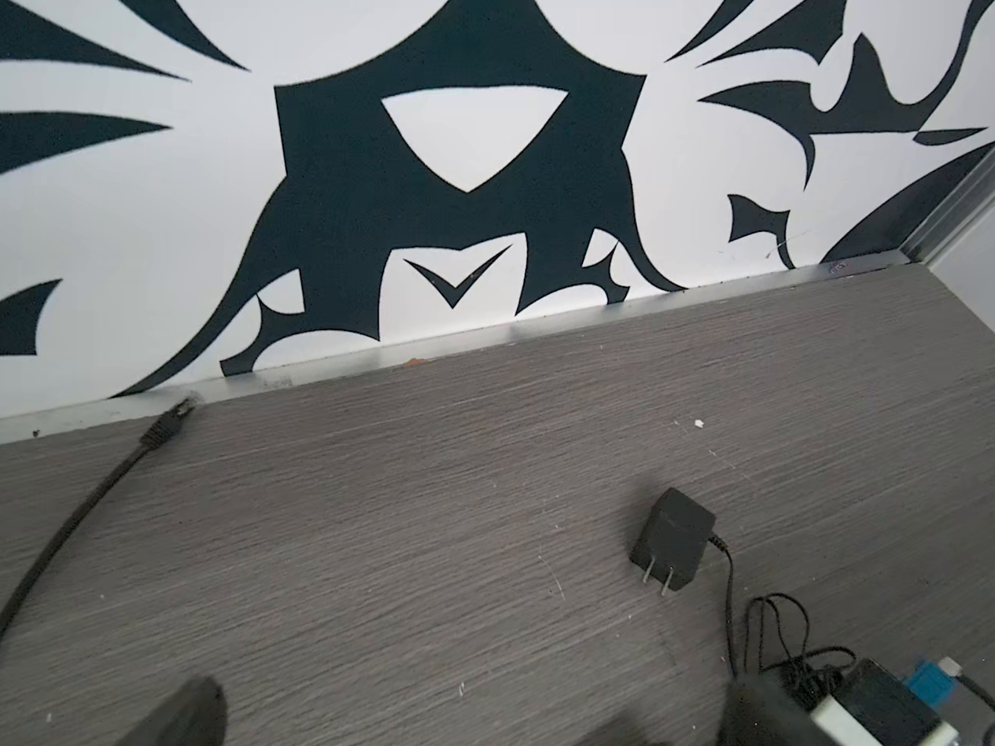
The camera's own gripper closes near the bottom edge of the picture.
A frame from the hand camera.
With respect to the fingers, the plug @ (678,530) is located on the right.
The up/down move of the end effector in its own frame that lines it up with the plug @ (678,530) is 5 inches down.
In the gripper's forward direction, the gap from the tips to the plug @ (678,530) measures 8 inches.
